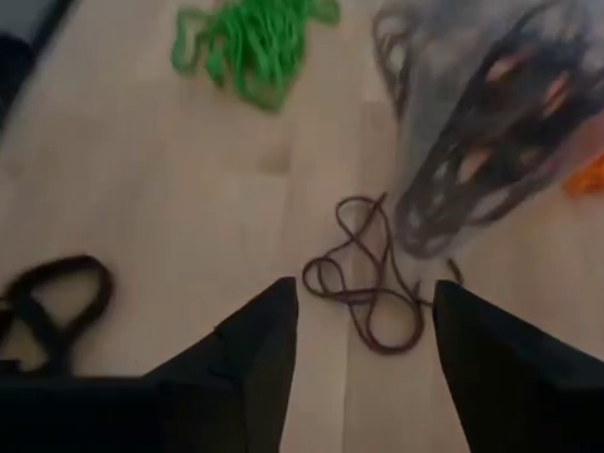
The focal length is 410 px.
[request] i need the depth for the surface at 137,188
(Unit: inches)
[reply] 10.2 in
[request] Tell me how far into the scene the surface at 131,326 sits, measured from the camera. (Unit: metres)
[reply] 0.216 m
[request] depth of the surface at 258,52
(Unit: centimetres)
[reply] 27.6 cm
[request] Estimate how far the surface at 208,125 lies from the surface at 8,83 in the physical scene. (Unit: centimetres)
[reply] 14.9 cm
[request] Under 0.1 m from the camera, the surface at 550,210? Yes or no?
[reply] no
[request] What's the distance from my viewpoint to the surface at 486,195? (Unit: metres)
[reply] 0.131 m
